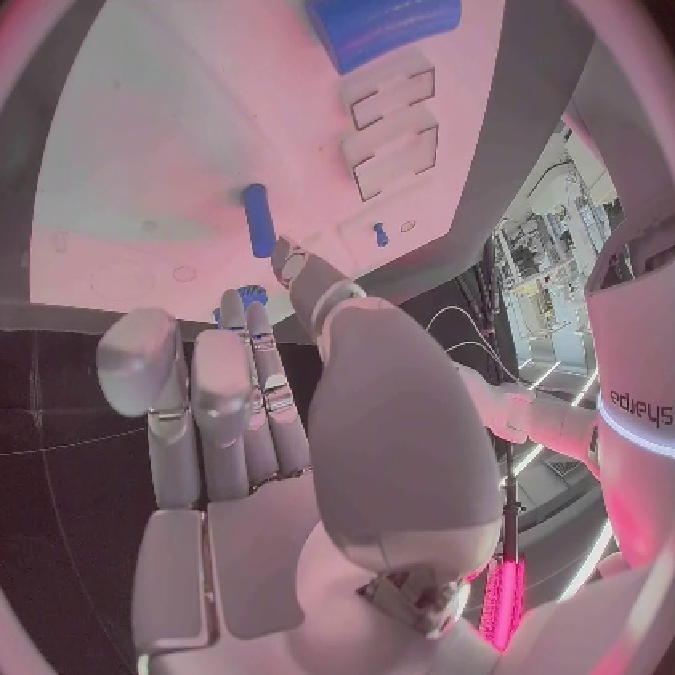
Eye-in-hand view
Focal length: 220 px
> What is the distance between the camera and the blue peg @ (258, 218)?
The blue peg @ (258, 218) appears at a camera distance of 120 mm.
> What is the distance between the camera and pixel (143, 258)?
Pixel (143, 258) appears at a camera distance of 129 mm.
> What is the distance between the camera and pixel (408, 273)?
Pixel (408, 273) appears at a camera distance of 470 mm.
